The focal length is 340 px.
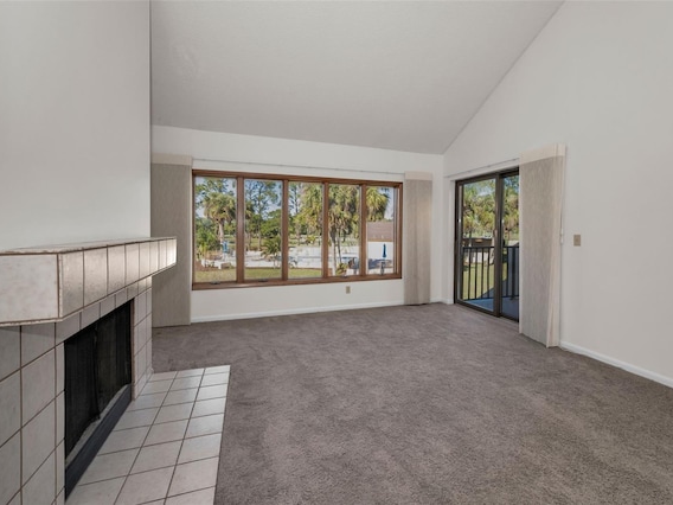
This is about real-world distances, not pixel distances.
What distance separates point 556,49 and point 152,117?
4451 mm

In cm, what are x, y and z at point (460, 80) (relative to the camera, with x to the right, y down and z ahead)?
(148, -206, 402)

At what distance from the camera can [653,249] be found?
8.36 feet

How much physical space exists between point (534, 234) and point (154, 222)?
424cm

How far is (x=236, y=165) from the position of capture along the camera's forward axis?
14.8 ft

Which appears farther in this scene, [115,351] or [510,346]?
[510,346]

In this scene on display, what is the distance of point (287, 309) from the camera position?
474 cm

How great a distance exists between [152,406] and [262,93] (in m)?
3.26

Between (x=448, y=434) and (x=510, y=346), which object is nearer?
(x=448, y=434)

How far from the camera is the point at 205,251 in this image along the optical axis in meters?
4.54

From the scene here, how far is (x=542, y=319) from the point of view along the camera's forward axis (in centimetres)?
342

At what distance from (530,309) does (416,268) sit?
1851 mm

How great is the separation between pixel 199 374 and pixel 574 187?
147 inches

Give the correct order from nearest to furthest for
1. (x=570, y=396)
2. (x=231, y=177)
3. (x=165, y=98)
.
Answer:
(x=570, y=396) < (x=165, y=98) < (x=231, y=177)

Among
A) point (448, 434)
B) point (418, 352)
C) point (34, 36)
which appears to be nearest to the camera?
point (34, 36)

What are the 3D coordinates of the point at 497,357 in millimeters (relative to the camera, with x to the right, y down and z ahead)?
(1465, 955, 3043)

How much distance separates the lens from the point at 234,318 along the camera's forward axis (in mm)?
4501

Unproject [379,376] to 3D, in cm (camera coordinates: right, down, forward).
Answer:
(35, 98, 268)

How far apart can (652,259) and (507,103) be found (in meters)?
2.35

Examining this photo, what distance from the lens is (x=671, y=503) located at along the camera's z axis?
1.36 meters

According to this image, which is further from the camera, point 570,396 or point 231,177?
point 231,177

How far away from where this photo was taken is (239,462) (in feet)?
5.59

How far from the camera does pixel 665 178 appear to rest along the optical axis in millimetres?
2460
